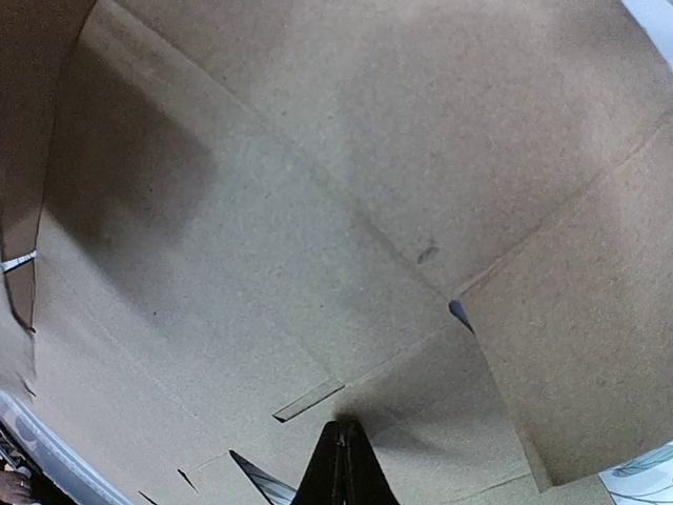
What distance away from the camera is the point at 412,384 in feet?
0.270

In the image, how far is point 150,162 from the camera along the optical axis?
7.6 centimetres

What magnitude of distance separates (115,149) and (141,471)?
0.204m

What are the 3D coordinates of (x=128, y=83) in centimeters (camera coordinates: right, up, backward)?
(-5.0, 4.0, -6.9)

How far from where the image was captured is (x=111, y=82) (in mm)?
70

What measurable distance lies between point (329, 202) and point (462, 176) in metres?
0.025

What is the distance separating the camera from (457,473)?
94 millimetres

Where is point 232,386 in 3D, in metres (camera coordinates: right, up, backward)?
(-0.032, -0.042, -0.101)

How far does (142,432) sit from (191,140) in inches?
5.83

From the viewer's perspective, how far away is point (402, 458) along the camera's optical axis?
96 millimetres

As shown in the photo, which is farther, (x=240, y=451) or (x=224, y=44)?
(x=240, y=451)

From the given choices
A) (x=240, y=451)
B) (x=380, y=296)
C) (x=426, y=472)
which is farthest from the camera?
(x=240, y=451)

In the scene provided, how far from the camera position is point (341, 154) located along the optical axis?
2.54 inches

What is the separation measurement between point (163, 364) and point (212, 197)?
2.69 inches

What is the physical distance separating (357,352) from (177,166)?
0.060 metres

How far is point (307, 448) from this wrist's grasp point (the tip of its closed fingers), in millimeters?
21

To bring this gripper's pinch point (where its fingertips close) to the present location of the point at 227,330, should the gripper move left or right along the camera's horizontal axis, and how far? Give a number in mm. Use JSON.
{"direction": "left", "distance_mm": 31}

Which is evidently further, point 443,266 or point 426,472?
point 426,472

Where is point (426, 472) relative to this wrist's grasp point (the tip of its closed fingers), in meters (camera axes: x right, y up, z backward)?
(0.027, -0.018, -0.003)

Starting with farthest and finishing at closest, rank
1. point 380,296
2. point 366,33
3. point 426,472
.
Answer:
point 426,472 > point 380,296 > point 366,33

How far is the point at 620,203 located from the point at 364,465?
0.074 meters

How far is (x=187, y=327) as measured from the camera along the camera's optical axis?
9.6 cm

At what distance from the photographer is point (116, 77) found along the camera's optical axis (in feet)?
0.226

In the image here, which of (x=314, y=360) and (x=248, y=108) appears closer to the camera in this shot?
(x=248, y=108)

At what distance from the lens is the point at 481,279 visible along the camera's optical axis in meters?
0.067

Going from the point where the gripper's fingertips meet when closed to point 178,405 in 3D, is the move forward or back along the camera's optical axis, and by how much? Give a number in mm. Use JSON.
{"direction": "forward", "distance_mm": 24}

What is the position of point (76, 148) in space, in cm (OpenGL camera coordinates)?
(-7.5, 2.9, -8.1)
